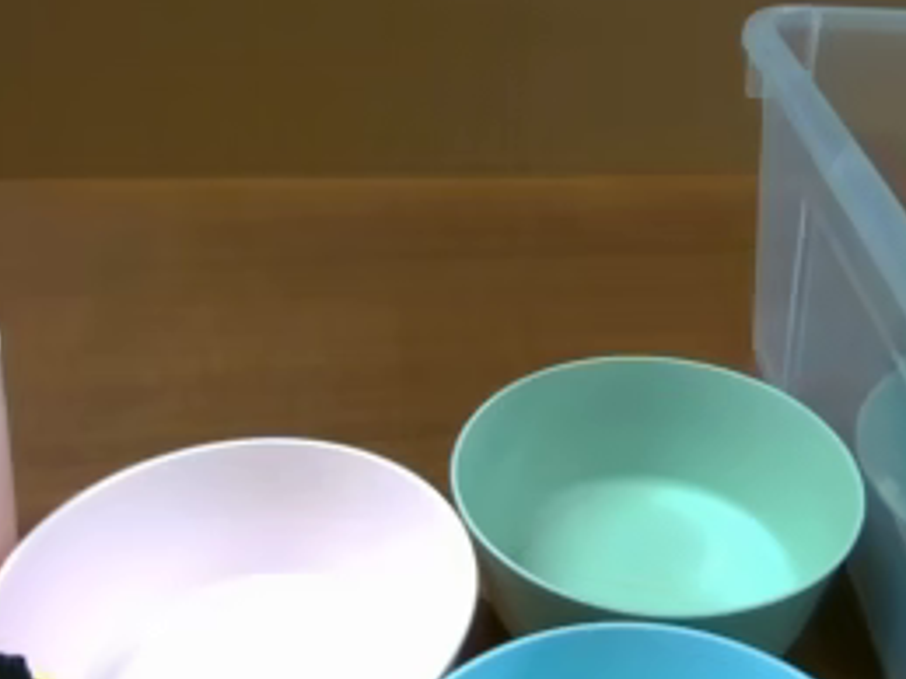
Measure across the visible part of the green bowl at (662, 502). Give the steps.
Real size ≈ 11.7 cm
Edges: (454, 484), (862, 517)
Size in the image = √((862 - 454)² + (517 - 484)²) = 409 px
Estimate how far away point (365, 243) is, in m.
0.54
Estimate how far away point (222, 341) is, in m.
0.46
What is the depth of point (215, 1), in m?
0.56
